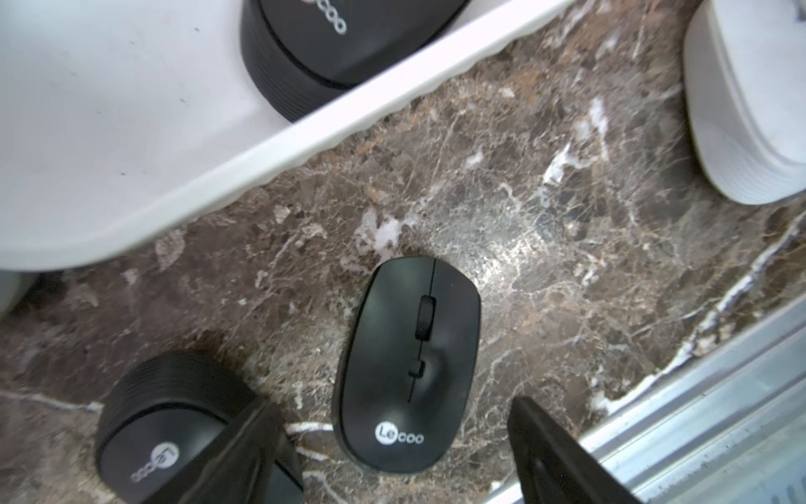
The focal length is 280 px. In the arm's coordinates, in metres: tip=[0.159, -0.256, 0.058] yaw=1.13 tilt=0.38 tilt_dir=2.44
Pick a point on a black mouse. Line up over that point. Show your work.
Black mouse: at (407, 364)
Spot straight below the gripper: (388, 377)
Error right in the image ≈ 0.008 m
Error up in the image ≈ 0.005 m
Image right, in the arm's axes = (cos(yaw), sin(yaw)) = (cos(1.13), sin(1.13)) = (0.427, 0.904)
Image up, in the arm's axes = (-sin(yaw), cos(yaw)) = (-0.904, 0.427)
Move = error right × image right + error up × image up = 0.008 × (0.427, 0.904) + 0.005 × (-0.904, 0.427) = (-0.001, 0.009) m
Target = tip + move = (0.159, -0.256) + (-0.001, 0.009) = (0.158, -0.247) m
Distance to move = √((-0.001)² + 0.009²) = 0.009 m
Lined up to begin with (within 0.02 m)? 0.009 < 0.02, so yes
